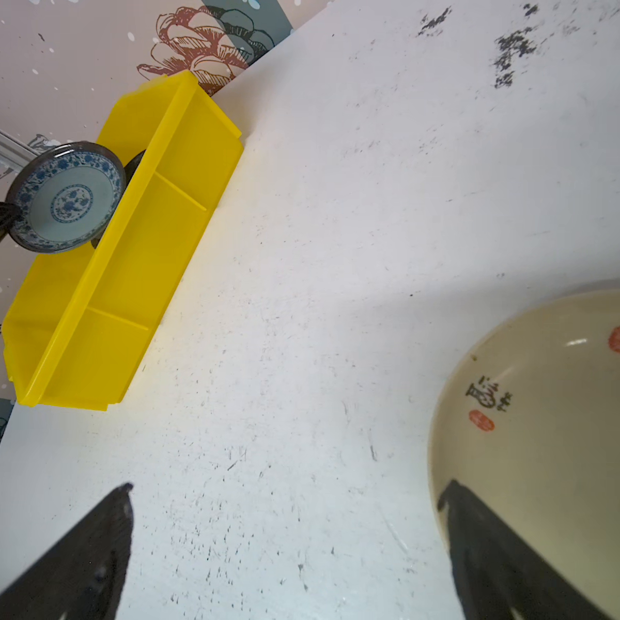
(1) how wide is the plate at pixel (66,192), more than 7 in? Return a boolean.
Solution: false
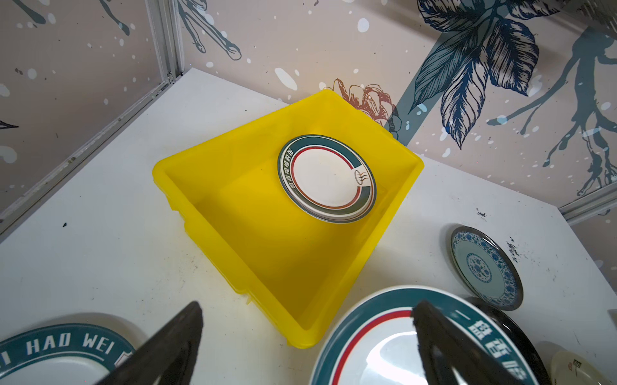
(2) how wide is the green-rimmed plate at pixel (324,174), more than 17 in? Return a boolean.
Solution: false
